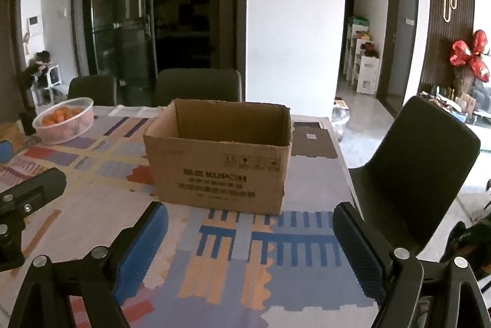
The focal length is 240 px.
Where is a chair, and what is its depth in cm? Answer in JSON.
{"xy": [419, 164], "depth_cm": 59.7}
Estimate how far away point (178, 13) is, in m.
1.56
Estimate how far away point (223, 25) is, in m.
1.55
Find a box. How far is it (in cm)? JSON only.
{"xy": [220, 164], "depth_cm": 35.2}
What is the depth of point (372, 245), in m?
0.08
